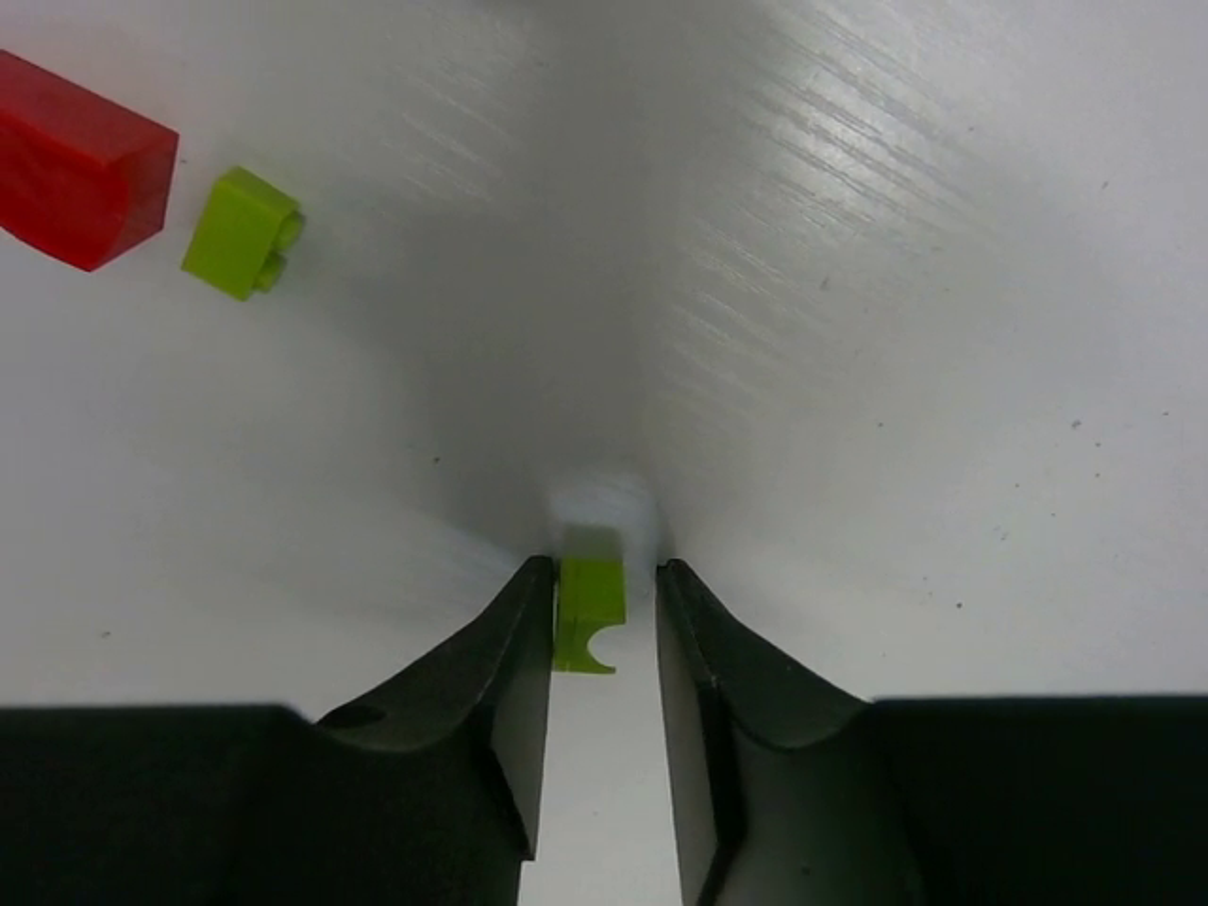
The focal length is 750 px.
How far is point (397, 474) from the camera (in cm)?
13.7
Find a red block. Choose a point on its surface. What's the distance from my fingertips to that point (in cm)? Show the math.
Where the fingertips would meet: at (603, 570), depth: about 14.9 cm
Red block: at (85, 165), depth: about 9.3 cm
Forward = object depth - fingertip depth = 9.3 - 14.9 = -5.6 cm
Right of the fingertips: about -6.4 cm
Down from the fingertips: about -5.9 cm
Straight-line distance = sqrt(forward^2 + right^2 + down^2) = sqrt((-5.6)^2 + (-6.4)^2 + (-5.9)^2) = 10.4 cm
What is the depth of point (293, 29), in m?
0.10
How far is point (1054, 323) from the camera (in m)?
0.12
